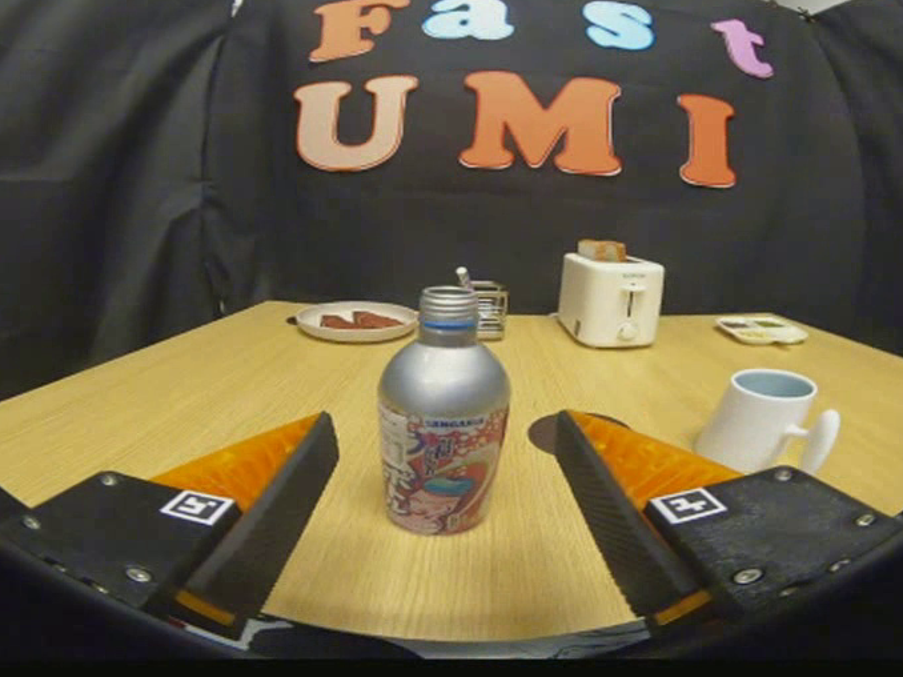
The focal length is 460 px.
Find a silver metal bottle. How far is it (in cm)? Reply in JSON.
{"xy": [444, 415], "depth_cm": 16.4}
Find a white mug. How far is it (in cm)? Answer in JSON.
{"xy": [762, 419], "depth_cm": 21.0}
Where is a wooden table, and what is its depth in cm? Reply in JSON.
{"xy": [212, 399], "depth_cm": 35.7}
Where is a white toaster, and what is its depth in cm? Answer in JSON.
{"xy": [610, 299], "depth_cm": 54.2}
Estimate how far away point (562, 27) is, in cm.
81.8
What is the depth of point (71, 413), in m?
0.27
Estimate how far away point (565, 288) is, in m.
0.67
